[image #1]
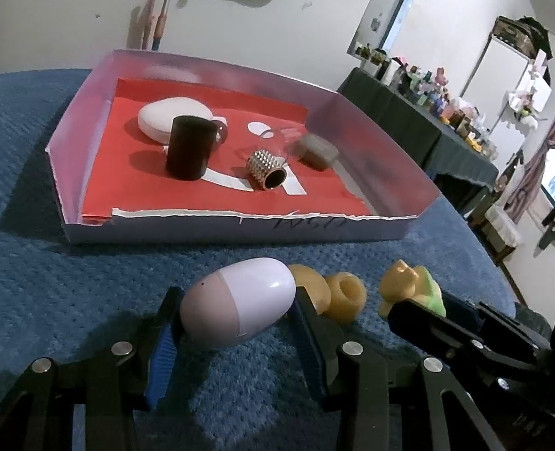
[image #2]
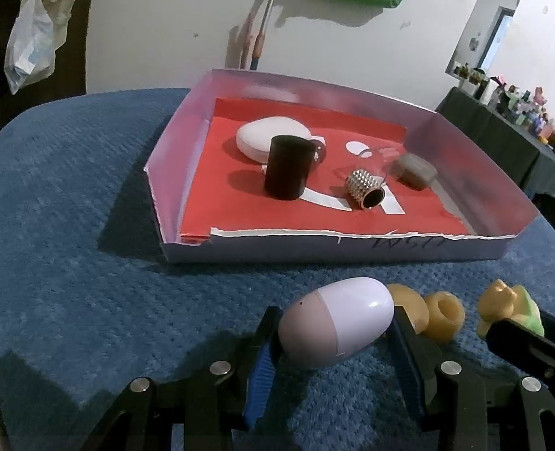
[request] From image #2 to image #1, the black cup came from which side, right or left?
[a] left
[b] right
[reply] b
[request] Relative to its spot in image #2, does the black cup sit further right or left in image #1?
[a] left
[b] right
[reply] a
